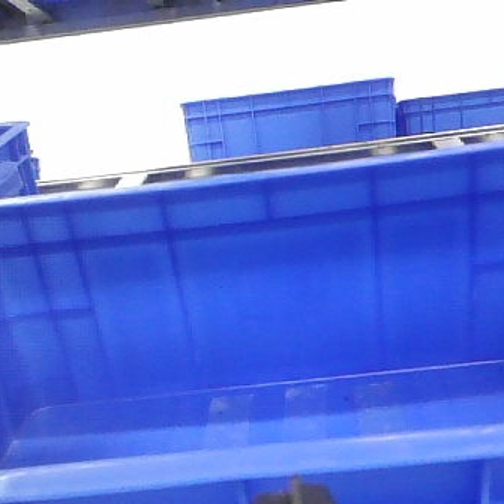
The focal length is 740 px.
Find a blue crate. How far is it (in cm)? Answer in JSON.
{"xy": [350, 111], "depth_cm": 151.3}
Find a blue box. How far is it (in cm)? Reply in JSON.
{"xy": [500, 105], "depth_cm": 185.7}
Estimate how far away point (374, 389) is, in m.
0.532
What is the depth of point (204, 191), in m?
0.488
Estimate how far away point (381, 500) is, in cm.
21.6
